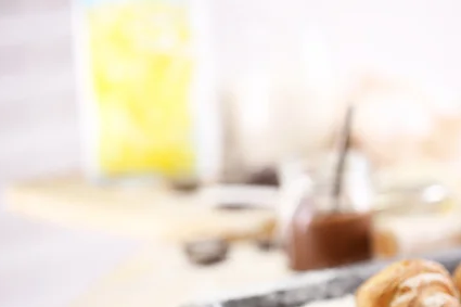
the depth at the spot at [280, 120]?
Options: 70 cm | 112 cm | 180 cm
180 cm
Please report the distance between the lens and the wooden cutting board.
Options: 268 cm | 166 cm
166 cm
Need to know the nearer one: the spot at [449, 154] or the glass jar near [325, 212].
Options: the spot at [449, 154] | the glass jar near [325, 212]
the glass jar near [325, 212]
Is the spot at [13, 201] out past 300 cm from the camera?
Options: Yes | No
No
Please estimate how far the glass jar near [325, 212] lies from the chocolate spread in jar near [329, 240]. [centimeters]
3 cm
